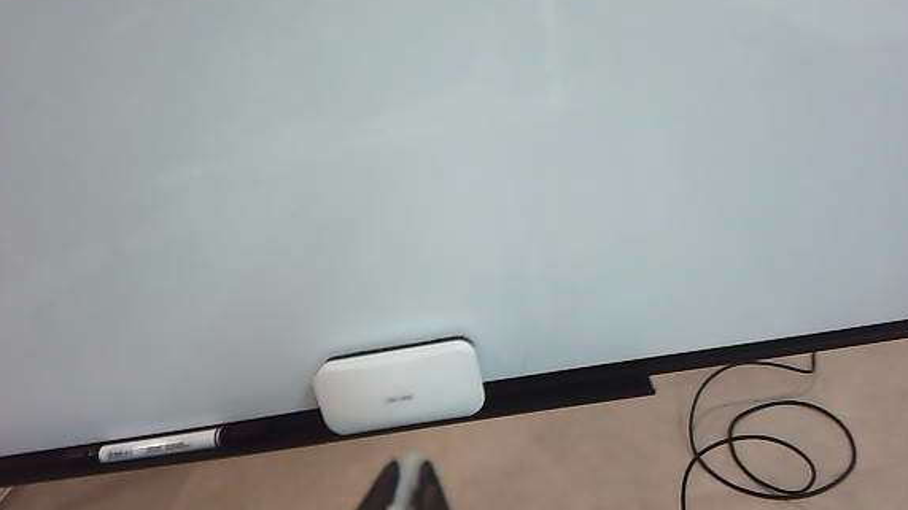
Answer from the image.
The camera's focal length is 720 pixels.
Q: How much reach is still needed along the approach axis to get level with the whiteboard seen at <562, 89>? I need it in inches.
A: 15.8 in
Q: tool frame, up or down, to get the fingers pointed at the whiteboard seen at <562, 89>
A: down
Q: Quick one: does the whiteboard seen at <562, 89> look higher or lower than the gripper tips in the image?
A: higher
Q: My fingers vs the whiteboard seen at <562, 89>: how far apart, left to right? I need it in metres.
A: 0.059 m to the right
